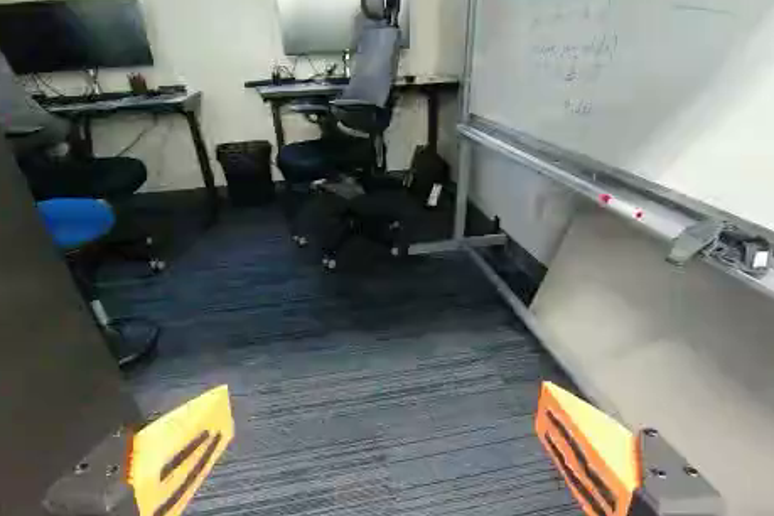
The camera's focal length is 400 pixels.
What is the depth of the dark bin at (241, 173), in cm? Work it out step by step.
True size ≈ 29.9 cm
Edges: (226, 175), (270, 172)
Size in the image = √((270 - 226)² + (175 - 172)²) = 44 px
Distance from the camera = focal length · true size / size in the image = 400 · 29.9 / 44 = 271.8 cm
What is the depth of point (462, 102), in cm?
173.8
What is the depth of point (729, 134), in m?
0.693
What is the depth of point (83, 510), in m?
0.108
